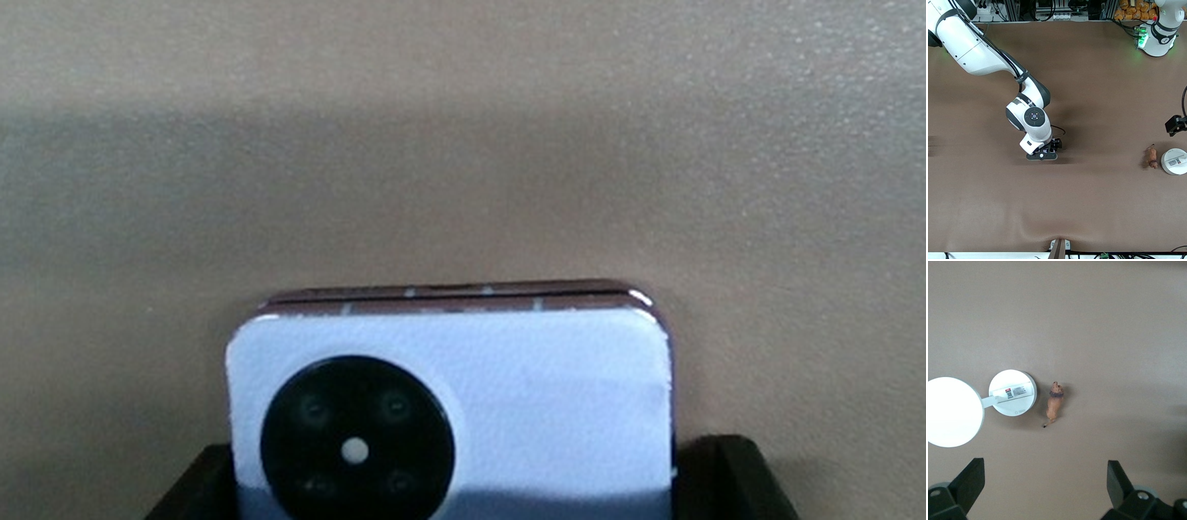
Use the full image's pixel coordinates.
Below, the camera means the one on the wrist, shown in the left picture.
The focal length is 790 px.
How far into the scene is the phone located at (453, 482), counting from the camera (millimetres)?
131

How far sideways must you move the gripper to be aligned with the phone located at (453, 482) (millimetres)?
left: 3

